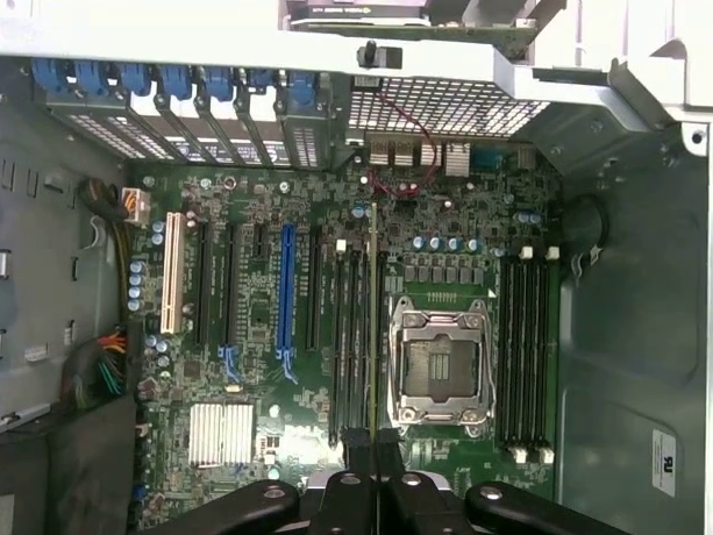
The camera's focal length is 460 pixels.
point (215, 458) compared to point (625, 215), nearer:
point (625, 215)
point (169, 72) or point (476, 382) in front:
point (169, 72)
depth excess of point (127, 358) over point (44, 512):
95 millimeters
distance from camera to point (328, 95):
237 millimeters
point (215, 458)–point (127, 358) distance:
94 millimeters
